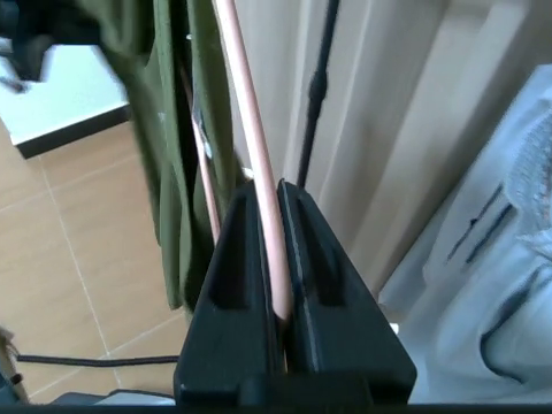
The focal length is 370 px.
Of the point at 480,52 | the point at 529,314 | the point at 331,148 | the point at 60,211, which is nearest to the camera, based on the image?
the point at 529,314

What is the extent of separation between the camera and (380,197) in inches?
33.85

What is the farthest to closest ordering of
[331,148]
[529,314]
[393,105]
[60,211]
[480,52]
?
1. [60,211]
2. [331,148]
3. [393,105]
4. [480,52]
5. [529,314]

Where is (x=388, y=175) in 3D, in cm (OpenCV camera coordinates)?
(23.4, -6.7, 80.1)

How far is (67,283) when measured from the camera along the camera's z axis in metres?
1.26

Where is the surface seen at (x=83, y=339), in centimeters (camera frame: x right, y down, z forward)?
(-62.5, 43.2, 114.4)

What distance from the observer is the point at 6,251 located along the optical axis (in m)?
1.34

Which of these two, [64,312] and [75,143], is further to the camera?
[75,143]

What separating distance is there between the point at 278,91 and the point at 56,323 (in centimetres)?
103.8

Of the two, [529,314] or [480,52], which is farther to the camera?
[480,52]

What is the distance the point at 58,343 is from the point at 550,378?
4.171 feet

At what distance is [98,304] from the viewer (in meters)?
1.22

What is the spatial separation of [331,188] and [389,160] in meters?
0.35

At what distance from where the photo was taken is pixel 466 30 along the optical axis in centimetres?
52.9

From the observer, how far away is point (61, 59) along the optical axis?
1.54 m

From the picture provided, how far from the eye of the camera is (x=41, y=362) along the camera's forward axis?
43.11 inches

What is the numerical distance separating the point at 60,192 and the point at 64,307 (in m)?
0.56

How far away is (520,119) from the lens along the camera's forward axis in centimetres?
41.5

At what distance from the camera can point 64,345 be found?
113.1cm

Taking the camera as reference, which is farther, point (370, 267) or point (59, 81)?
point (59, 81)

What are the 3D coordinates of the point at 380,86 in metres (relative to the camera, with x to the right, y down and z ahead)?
(0.214, -0.250, 0.788)

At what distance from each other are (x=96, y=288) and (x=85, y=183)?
0.53 meters

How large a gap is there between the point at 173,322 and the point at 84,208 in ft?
2.15
